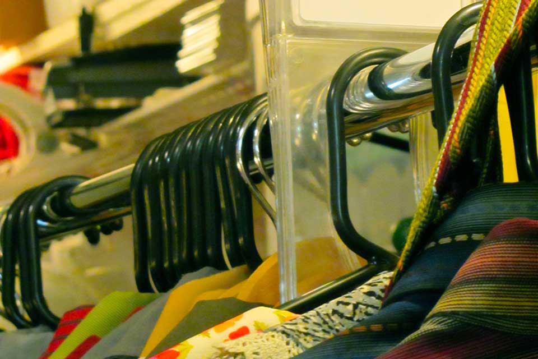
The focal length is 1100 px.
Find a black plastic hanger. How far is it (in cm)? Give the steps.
Location: (340, 155)
Endpoints: (348, 58), (353, 251)
Size in pixels = √((353 − 348)² + (251 − 58)²) = 193 px
True size ≈ 9.5 cm
Distance = focal length × true size / size in pixels = 1100 × 9.5 / 193 = 54.1 cm
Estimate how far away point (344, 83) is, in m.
0.55
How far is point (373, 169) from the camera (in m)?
0.67
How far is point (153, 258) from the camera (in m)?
0.76
